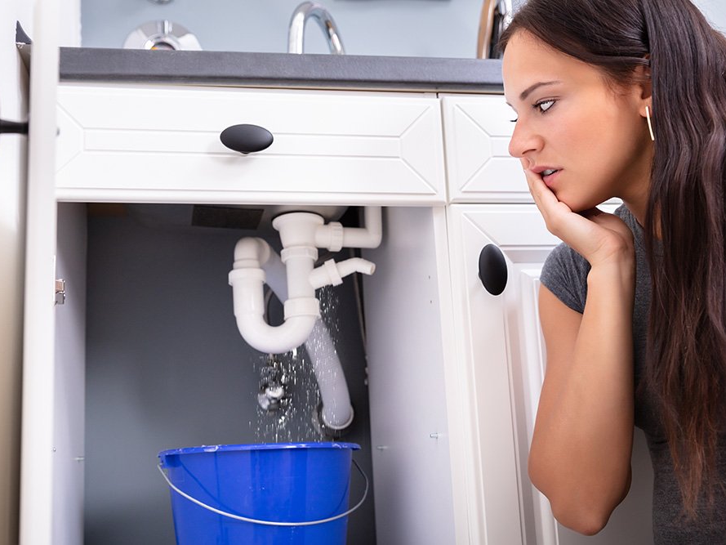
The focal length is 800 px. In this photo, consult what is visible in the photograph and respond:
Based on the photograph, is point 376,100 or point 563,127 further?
point 376,100

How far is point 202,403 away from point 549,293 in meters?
0.77

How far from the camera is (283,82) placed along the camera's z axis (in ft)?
3.65

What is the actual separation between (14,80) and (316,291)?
28.8 inches

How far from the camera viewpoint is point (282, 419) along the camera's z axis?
1.52m

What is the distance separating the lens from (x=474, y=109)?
45.3 inches

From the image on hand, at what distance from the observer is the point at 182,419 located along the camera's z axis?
1.51 meters

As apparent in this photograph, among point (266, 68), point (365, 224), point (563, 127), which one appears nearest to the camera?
point (563, 127)

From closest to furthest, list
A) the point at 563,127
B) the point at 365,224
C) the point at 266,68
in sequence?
1. the point at 563,127
2. the point at 266,68
3. the point at 365,224

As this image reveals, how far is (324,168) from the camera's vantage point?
1088 millimetres

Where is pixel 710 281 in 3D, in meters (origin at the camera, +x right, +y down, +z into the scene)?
(0.35, 0.01, 0.80)

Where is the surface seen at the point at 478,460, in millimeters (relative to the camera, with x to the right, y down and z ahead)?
(151, 245, 1044)

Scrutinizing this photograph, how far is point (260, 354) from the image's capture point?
1.55m

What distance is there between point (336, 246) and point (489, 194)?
282 millimetres

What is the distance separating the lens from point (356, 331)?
162 centimetres

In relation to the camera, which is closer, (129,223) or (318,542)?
(318,542)

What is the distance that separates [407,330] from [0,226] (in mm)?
630

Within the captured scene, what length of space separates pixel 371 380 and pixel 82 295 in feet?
1.81

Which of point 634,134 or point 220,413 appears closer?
point 634,134

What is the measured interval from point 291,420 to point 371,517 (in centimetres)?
25

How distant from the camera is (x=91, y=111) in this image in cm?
105

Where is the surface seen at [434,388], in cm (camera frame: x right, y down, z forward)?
(10, 16, 114)

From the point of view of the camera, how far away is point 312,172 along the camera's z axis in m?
1.08
